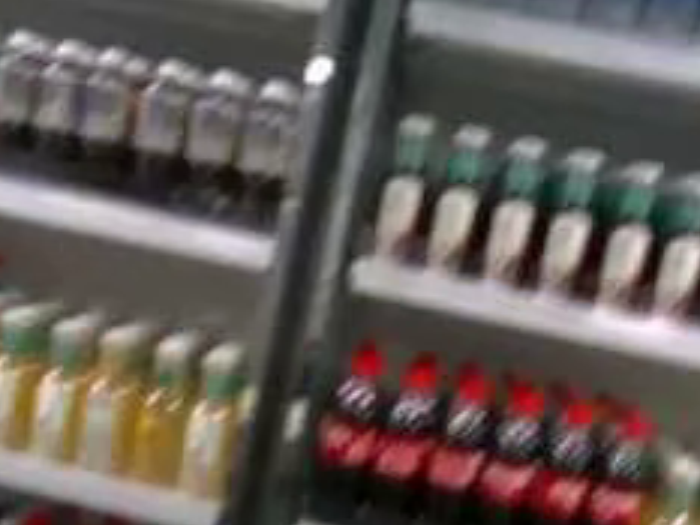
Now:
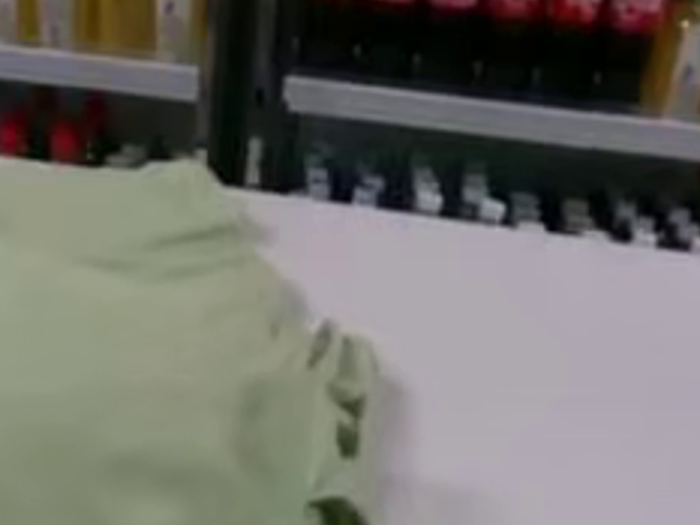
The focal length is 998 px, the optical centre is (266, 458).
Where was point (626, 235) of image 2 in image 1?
out of view
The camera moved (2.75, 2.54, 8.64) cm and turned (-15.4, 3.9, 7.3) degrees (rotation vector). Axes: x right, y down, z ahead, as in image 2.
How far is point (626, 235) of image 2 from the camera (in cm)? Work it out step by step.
Match in image 1: out of view, so can't triangulate
Depth ≈ 130.7 cm
